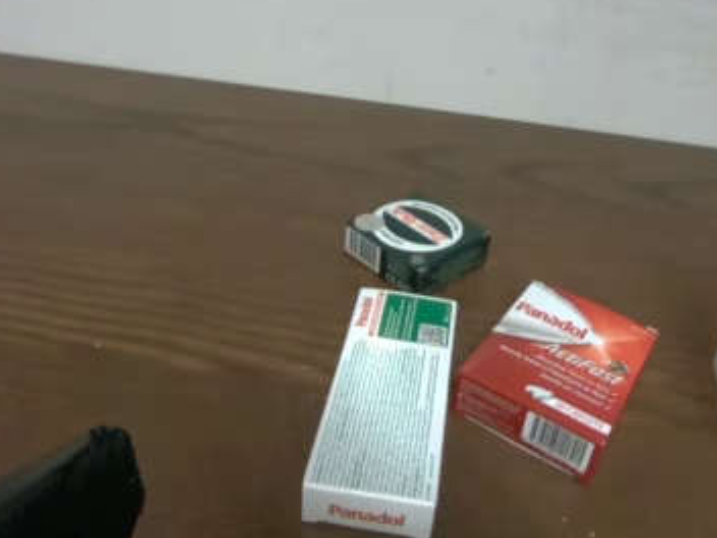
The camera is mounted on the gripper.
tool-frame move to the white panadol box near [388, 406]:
20 millimetres left, 119 millimetres down, 146 millimetres forward
